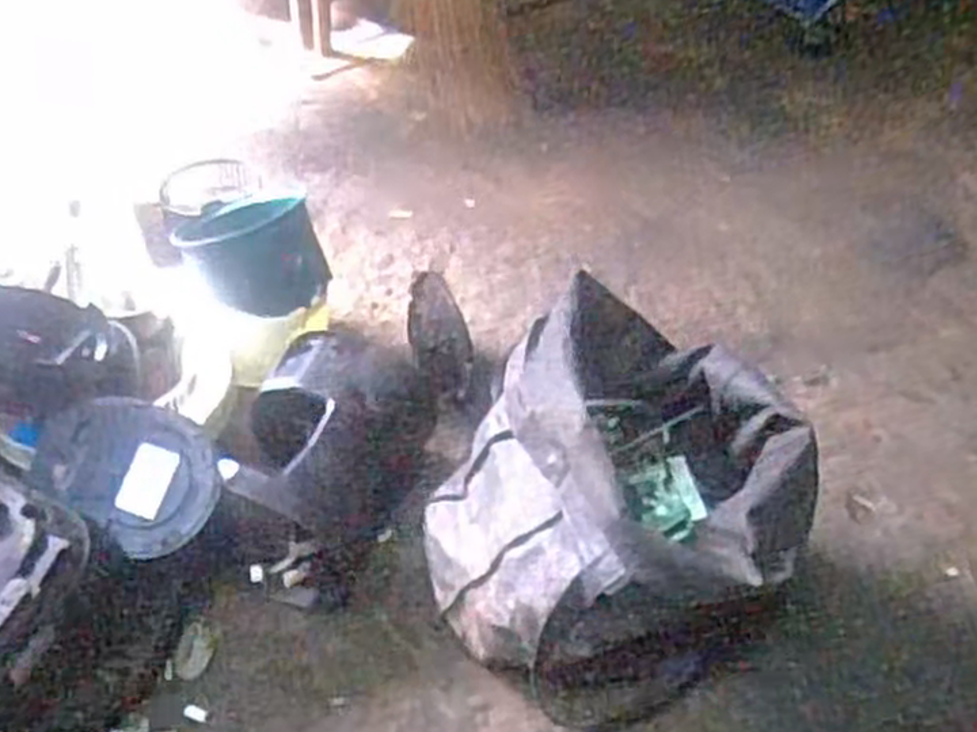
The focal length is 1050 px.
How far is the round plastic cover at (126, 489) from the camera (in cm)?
100.3
